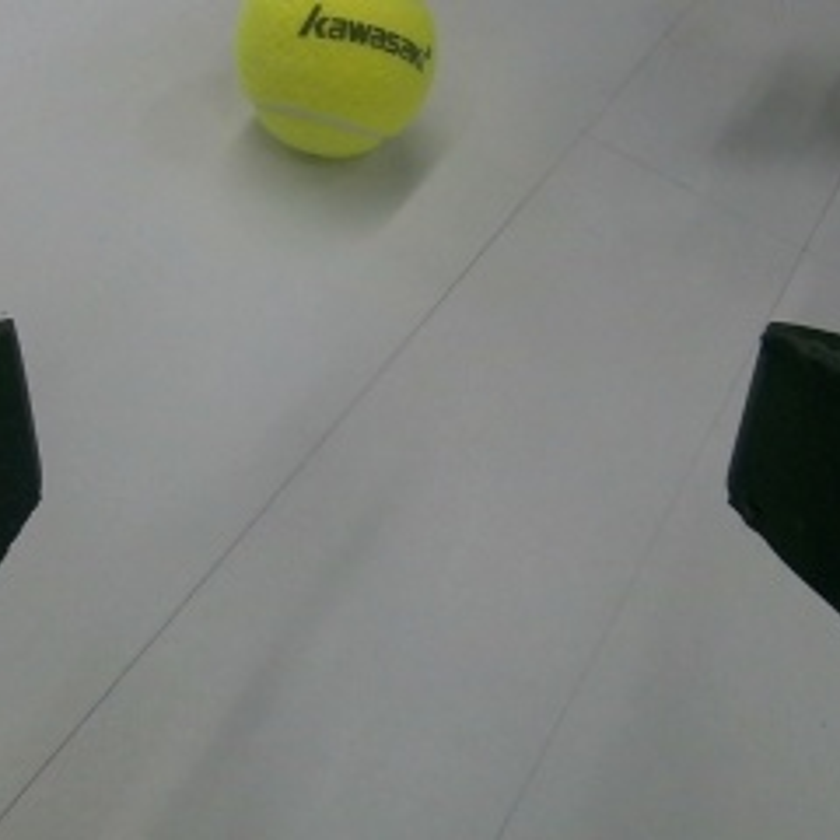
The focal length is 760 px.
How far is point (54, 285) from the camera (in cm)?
23.9
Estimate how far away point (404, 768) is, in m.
0.179
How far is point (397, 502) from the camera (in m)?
0.213
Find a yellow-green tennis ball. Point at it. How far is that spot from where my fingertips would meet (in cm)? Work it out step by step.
Where the fingertips would meet: pixel (369, 387), depth ≈ 10.8 cm
Yellow-green tennis ball: pixel (334, 54), depth ≈ 22.7 cm
Forward = object depth − fingertip depth = 22.7 − 10.8 = 11.9 cm
Right of the fingertips ≈ -0.5 cm
Down from the fingertips ≈ -10.5 cm
Straight-line distance = √(forward² + right² + down²) = √(11.9² + (-0.5)² + (-10.5)²) = 15.9 cm
